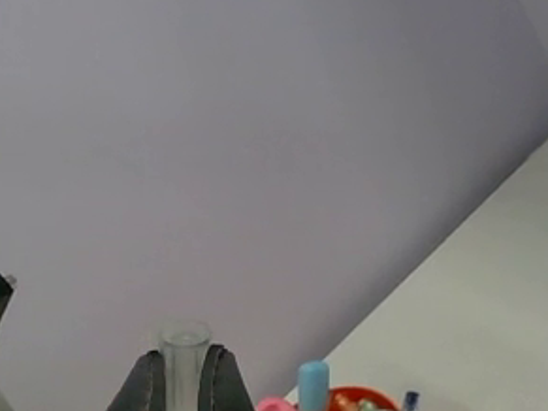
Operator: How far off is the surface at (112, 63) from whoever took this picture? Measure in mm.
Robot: The surface at (112, 63) sits about 635 millimeters away.
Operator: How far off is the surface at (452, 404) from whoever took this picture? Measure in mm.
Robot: The surface at (452, 404) sits about 594 millimeters away.
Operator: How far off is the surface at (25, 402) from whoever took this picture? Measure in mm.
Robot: The surface at (25, 402) sits about 652 millimeters away.
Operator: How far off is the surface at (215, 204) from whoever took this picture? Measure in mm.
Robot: The surface at (215, 204) sits about 694 millimeters away.
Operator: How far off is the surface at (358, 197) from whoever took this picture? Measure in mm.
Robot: The surface at (358, 197) sits about 753 millimeters away.
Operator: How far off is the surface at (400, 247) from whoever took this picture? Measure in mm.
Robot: The surface at (400, 247) sits about 783 millimeters away.
